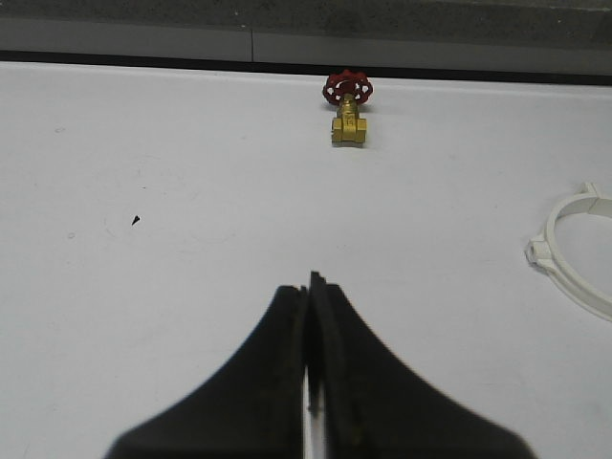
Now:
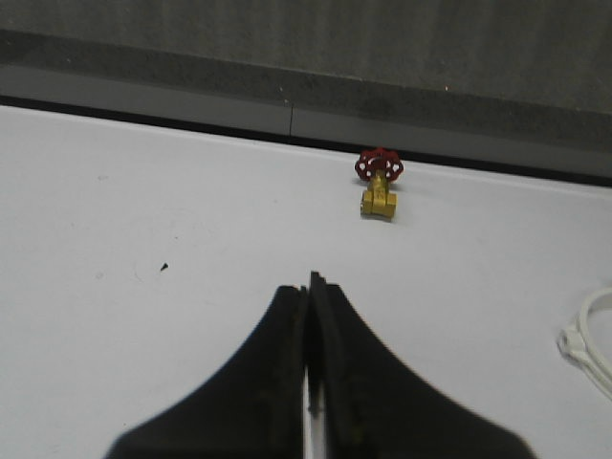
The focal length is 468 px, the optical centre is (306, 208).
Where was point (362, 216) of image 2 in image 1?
[333, 144]
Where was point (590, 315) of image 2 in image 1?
[558, 222]
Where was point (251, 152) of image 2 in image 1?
[212, 85]
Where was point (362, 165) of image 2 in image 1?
[330, 90]
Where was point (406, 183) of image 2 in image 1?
[377, 102]
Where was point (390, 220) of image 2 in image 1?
[361, 145]
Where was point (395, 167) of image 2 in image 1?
[364, 89]
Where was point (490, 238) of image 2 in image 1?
[461, 154]
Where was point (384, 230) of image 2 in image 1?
[356, 159]
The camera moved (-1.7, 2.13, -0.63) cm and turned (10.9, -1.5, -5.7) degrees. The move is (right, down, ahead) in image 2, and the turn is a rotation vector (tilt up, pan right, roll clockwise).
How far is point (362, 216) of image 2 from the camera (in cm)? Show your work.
Match in image 1: (333, 144)
Lens distortion: small
With the camera's turn undone = (333, 144) rotated by (-10.9, 1.5, 5.7) degrees = (347, 237)
Shift in y = 237 - 216 = 21 px
Pixels from centre = 237 - 208 = 29 px
Depth = (focal length * move down - pixels from centre * move ahead) / shift = (468 * 2.13 - 29 * (-0.63)) / 21 = (996.84 - (-18.27)) / 21 = 1015.11 / 21 = 48.3 cm
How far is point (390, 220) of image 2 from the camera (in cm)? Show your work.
Match in image 1: (361, 145)
Lens distortion: small
With the camera's turn undone = (361, 145) rotated by (-10.9, 1.5, 5.7) degrees = (375, 241)
Shift in y = 241 - 220 = 21 px
Pixels from centre = 241 - 208 = 33 px
Depth = (focal length * move down - pixels from centre * move ahead) / shift = (468 * 2.13 - 33 * (-0.63)) / 21 = (996.84 - (-20.79)) / 21 = 1017.63 / 21 = 48.5 cm
